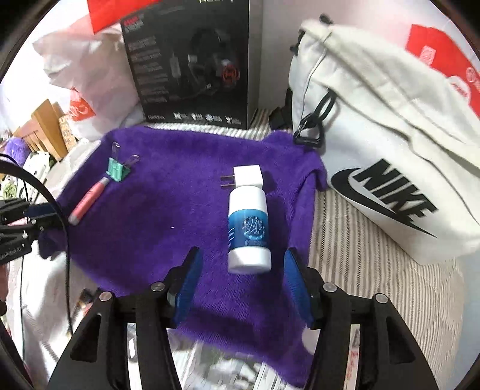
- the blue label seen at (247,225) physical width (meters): 0.034
